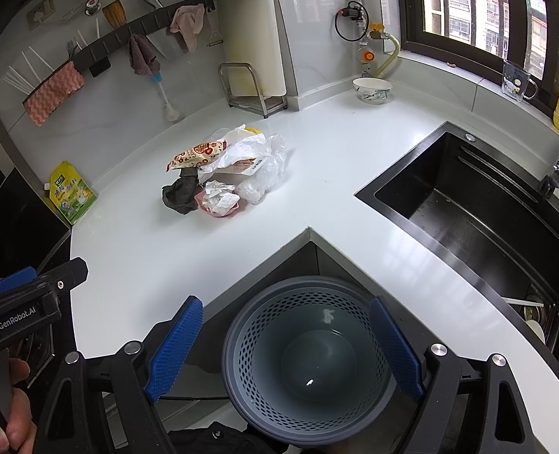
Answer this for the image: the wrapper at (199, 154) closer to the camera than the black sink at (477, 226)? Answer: yes
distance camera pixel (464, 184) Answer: The depth is 49.4 centimeters.
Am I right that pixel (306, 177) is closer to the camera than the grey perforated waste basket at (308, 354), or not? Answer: yes
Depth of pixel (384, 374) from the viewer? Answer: Its depth is about 27.3 centimeters.
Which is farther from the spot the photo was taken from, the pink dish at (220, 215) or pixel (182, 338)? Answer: The pink dish at (220, 215) is the farther one.
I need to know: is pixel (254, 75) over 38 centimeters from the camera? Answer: yes
